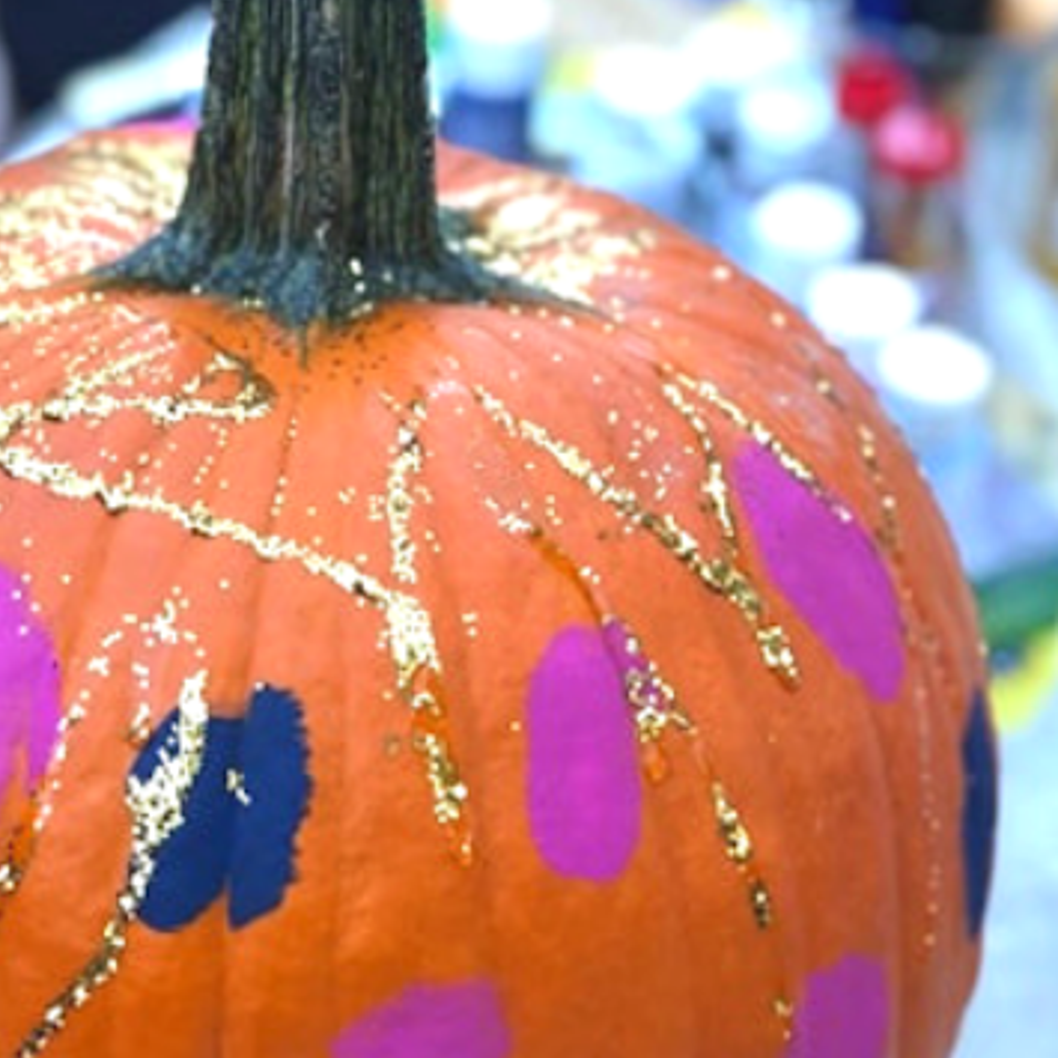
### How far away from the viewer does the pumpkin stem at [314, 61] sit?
75.2 cm.

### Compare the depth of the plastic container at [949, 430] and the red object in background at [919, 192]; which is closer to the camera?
The plastic container.

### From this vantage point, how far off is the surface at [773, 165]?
118.7 cm.

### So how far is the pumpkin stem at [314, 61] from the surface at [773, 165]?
45.5 cm.

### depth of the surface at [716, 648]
73.3 cm.

